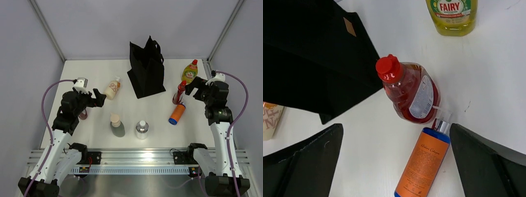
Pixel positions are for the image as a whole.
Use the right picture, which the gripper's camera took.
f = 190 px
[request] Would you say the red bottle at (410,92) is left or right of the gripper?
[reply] Right.
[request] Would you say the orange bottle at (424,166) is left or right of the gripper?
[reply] Right.
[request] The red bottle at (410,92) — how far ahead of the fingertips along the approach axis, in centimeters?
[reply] 9.6 centimeters.
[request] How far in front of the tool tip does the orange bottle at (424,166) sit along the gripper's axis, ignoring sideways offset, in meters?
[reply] 0.044 meters.
